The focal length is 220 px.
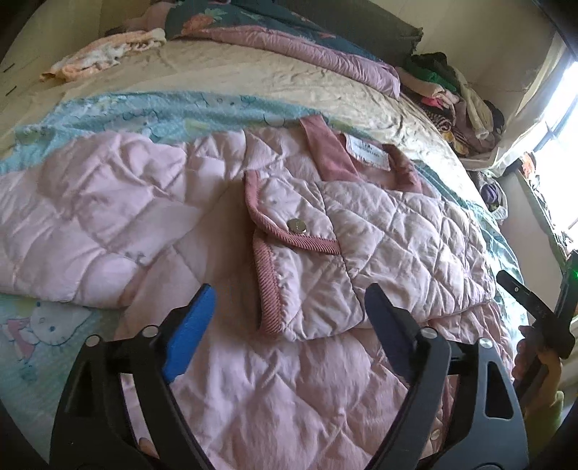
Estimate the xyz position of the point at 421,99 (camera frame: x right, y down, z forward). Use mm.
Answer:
(939, -922, 1175)

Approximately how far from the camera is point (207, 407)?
3.85 inches

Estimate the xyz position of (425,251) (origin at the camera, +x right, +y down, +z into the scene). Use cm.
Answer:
(14.9, 2.3, 20.9)

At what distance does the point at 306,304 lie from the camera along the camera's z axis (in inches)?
5.73

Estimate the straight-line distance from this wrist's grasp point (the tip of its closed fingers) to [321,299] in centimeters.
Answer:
3.4

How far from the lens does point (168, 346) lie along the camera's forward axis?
0.200 feet

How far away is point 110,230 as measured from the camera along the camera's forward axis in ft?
0.427

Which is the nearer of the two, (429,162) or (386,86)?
(429,162)

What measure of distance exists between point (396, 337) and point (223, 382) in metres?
0.108

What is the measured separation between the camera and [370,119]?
558 millimetres

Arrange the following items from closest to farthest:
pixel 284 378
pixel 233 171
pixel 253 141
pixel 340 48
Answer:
pixel 284 378 < pixel 233 171 < pixel 253 141 < pixel 340 48

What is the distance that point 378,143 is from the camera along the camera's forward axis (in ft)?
1.233

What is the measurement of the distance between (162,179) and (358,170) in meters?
0.254

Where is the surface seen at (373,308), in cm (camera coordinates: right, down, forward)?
(3.9, 3.7, 9.4)

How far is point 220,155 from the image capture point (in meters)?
0.227

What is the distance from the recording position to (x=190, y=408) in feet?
0.307

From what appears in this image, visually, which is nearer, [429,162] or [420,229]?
[420,229]

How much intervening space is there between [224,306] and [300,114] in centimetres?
34.6

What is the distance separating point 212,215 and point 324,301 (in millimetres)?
113

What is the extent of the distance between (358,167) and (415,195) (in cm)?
9.3

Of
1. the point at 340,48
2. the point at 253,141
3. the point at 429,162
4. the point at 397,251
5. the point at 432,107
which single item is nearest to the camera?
the point at 397,251

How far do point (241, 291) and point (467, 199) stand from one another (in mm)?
727

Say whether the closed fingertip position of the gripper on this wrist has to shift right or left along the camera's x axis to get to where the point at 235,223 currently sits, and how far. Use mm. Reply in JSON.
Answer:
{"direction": "left", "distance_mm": 44}

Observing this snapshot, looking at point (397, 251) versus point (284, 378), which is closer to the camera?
point (284, 378)

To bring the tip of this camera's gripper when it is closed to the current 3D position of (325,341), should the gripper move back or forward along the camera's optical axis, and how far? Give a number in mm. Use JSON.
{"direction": "forward", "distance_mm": 23}

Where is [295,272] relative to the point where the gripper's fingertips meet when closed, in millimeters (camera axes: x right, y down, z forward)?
(5, -5, 26)

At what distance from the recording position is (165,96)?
0.995 feet
